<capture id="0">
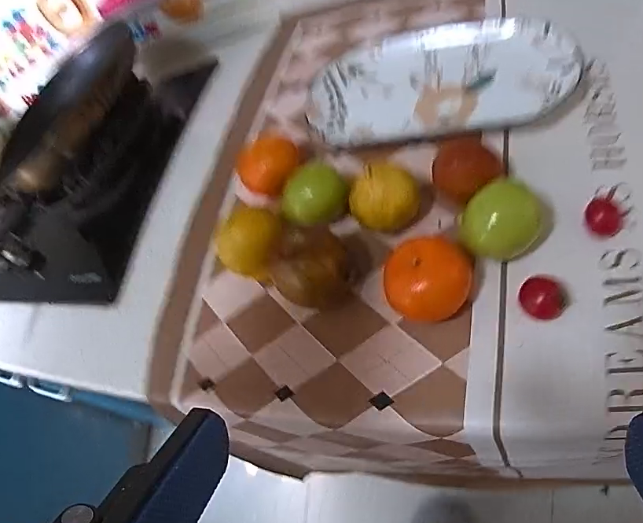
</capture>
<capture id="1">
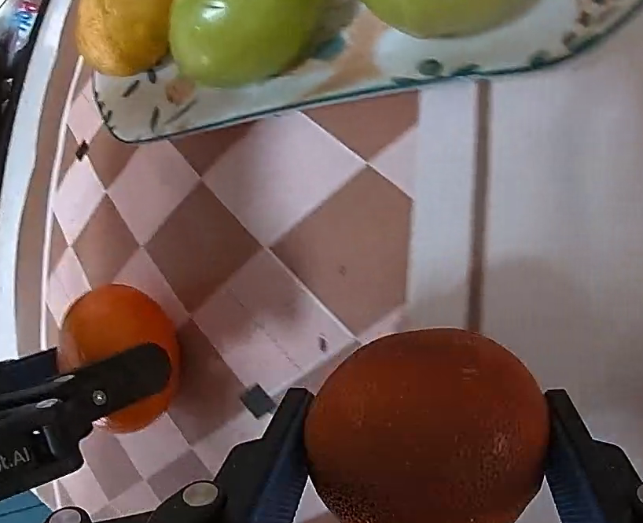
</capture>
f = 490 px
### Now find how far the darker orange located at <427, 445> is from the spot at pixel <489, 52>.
~10.4 centimeters.

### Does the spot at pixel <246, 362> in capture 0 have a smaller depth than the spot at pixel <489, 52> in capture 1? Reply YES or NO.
NO.

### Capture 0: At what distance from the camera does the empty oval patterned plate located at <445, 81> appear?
~44.8 centimeters.

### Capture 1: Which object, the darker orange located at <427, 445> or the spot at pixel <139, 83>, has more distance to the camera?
The spot at pixel <139, 83>.

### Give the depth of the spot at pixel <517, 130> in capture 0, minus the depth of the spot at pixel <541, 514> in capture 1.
26.8 centimeters.

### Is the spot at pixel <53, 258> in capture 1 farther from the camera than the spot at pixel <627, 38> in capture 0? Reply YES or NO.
NO.

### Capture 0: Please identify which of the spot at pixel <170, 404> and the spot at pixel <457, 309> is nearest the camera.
The spot at pixel <457, 309>.

